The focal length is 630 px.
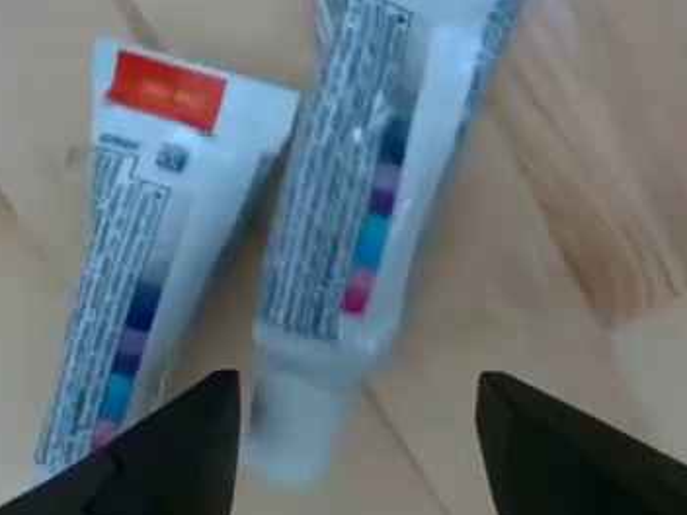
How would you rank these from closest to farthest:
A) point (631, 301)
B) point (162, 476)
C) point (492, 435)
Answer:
point (162, 476)
point (492, 435)
point (631, 301)

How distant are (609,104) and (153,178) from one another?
0.078 metres

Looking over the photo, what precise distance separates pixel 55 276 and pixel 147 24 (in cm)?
5.3

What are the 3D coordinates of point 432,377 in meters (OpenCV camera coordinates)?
(0.017, 0.024, 0.125)

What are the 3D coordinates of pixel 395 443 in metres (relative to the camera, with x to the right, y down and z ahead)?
(0.010, 0.038, 0.129)

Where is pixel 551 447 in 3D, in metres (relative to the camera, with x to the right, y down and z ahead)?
(0.026, 0.024, 0.080)

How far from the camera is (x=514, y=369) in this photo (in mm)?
124

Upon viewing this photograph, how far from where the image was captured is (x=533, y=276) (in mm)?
119

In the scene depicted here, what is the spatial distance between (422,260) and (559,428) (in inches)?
1.77

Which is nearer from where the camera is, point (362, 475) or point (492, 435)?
point (492, 435)

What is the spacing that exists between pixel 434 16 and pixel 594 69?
0.030 metres

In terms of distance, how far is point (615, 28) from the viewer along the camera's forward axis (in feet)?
0.356

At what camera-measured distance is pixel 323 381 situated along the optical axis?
0.104 m

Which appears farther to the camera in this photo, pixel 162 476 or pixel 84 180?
pixel 84 180

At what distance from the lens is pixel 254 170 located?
0.110 metres

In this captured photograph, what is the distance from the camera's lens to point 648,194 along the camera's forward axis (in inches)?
4.50

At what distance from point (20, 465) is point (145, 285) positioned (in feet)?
0.217

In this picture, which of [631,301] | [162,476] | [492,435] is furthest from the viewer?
[631,301]

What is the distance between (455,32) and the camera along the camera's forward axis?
0.101 m

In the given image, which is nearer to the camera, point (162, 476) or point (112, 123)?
point (162, 476)

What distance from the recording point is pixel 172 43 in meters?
0.114

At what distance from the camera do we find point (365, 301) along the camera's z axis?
100 mm
